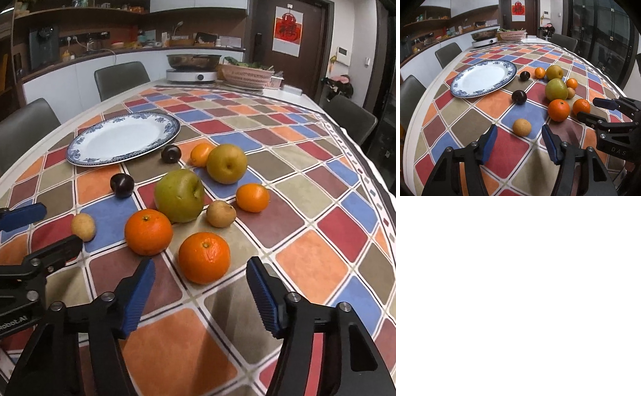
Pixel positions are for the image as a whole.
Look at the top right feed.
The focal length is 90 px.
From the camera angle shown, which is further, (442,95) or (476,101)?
(442,95)

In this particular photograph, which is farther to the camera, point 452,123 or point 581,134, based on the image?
point 452,123

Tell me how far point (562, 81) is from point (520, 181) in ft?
0.620

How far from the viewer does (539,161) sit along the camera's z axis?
0.111 metres

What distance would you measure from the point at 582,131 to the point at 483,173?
0.180 meters

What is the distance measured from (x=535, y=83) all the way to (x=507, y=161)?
0.630 ft

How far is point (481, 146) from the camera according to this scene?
71 millimetres

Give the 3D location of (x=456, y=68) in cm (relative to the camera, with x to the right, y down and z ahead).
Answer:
(-31.4, -16.9, 36.0)

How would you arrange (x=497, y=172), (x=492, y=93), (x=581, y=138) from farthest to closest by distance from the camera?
(x=492, y=93), (x=581, y=138), (x=497, y=172)

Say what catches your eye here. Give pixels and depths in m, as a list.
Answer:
- pan (485, 34): 0.582 m
- small tan fruit (521, 127): 0.130 m
- blue-rimmed white plate (484, 78): 0.258 m
- pink basket (512, 35): 0.622 m

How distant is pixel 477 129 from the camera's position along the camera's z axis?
5.84 inches

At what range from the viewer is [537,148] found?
0.414ft

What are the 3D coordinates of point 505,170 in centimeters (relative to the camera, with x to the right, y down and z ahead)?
(-1.9, 9.4, 10.3)

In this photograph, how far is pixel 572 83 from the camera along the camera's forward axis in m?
0.205

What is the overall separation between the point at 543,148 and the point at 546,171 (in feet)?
0.126

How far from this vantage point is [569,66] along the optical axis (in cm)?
33.5

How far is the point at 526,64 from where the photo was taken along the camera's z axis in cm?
32.1

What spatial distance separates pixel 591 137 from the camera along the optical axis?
12.5 cm
